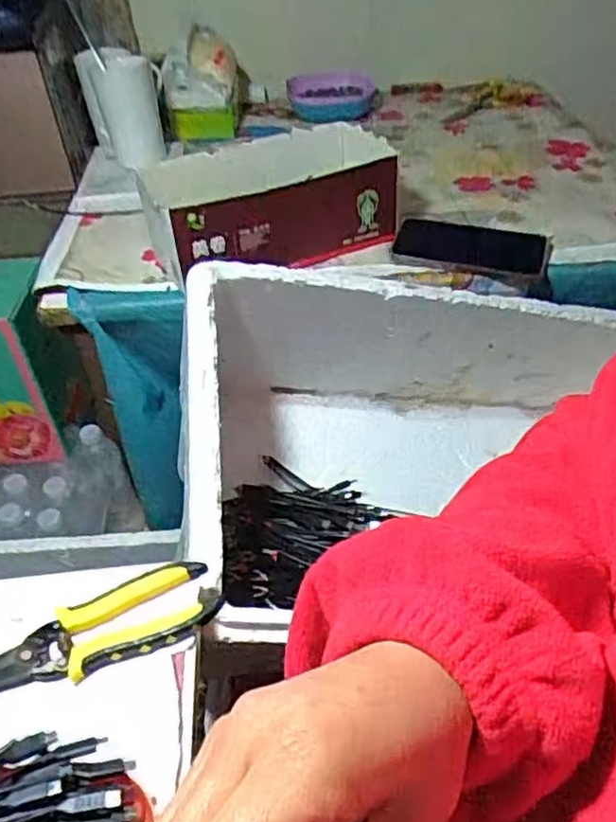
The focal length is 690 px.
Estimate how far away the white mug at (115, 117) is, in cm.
92.0
